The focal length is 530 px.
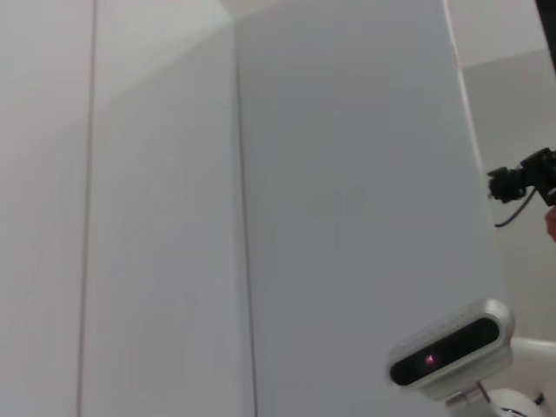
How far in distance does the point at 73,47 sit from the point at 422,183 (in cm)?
54.2

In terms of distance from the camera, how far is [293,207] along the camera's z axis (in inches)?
35.60

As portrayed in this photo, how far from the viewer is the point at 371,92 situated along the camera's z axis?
921 millimetres

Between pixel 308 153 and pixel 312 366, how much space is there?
358mm

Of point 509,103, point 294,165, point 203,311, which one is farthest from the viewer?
point 509,103

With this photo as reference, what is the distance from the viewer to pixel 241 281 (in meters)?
0.873

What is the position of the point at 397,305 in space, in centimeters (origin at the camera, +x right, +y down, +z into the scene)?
(18.7, 14.2, 79.4)

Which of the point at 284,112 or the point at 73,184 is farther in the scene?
the point at 284,112

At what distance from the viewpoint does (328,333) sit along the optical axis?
32.04 inches

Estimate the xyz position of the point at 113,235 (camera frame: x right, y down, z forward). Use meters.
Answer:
(-0.173, 0.027, 0.580)

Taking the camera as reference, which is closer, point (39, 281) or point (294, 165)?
point (39, 281)

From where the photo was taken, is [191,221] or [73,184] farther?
[191,221]

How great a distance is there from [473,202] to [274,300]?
0.343 m

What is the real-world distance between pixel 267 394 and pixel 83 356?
0.385 metres

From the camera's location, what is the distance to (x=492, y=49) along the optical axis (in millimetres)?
1869

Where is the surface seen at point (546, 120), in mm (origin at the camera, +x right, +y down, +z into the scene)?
(931, -307, 1813)

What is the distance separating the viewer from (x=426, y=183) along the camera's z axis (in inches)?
33.06

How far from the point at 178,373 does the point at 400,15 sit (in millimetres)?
706

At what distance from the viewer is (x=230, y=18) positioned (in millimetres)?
1057

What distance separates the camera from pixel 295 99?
38.16 inches

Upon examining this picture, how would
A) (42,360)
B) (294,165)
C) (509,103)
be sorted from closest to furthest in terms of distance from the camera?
(42,360) < (294,165) < (509,103)

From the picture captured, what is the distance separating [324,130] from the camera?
0.929 meters

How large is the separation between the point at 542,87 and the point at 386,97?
4.009 feet
